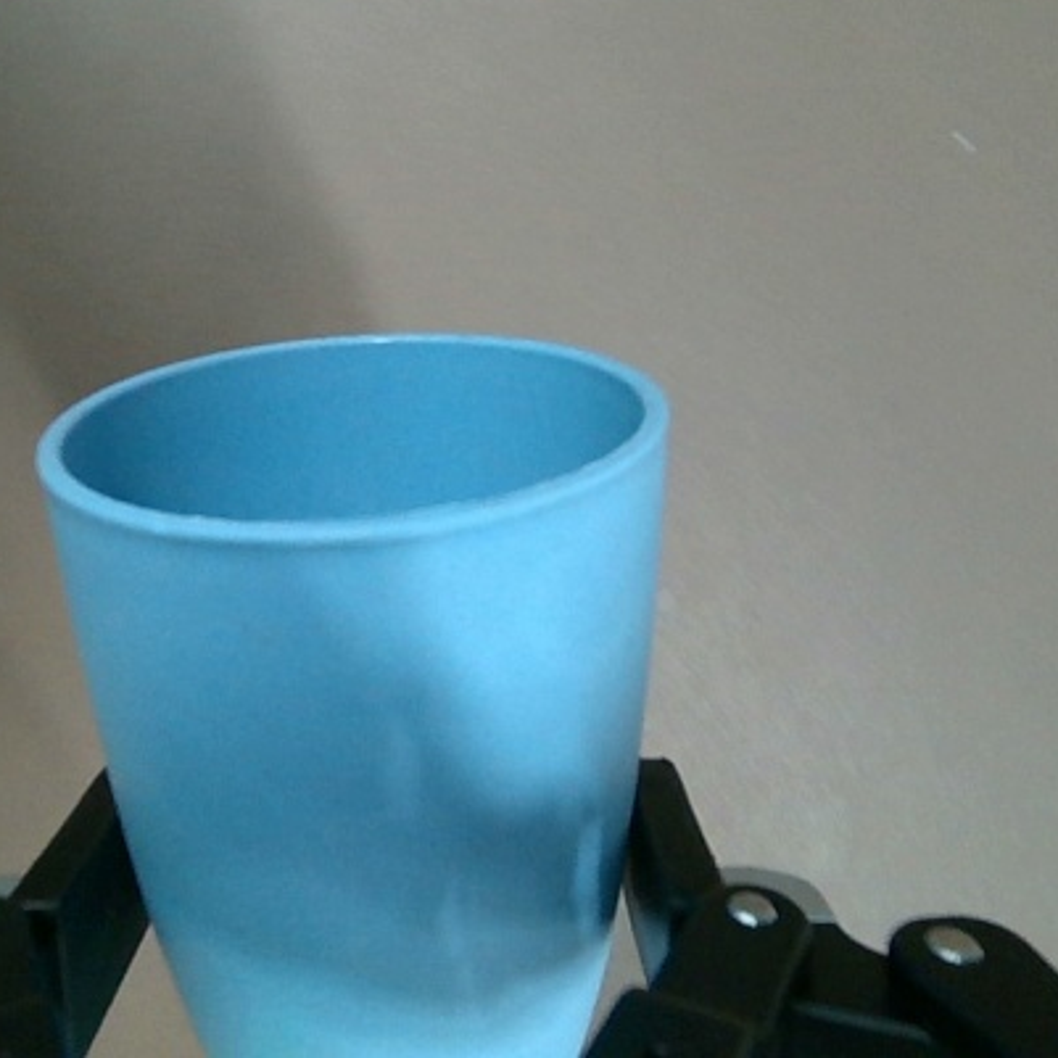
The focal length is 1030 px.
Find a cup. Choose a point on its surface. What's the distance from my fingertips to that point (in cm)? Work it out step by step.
Where the fingertips would meet: pixel (390, 800), depth ≈ 16.4 cm
Cup: pixel (360, 558), depth ≈ 9.5 cm
Forward = object depth − fingertip depth = 9.5 − 16.4 = -6.9 cm
Right of the fingertips ≈ 0.2 cm
Down from the fingertips ≈ -4.8 cm
Straight-line distance = √(forward² + right² + down²) = √((-6.9)² + 0.2² + (-4.8)²) = 8.4 cm
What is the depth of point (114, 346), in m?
0.297
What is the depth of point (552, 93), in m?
0.293
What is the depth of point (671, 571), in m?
0.299
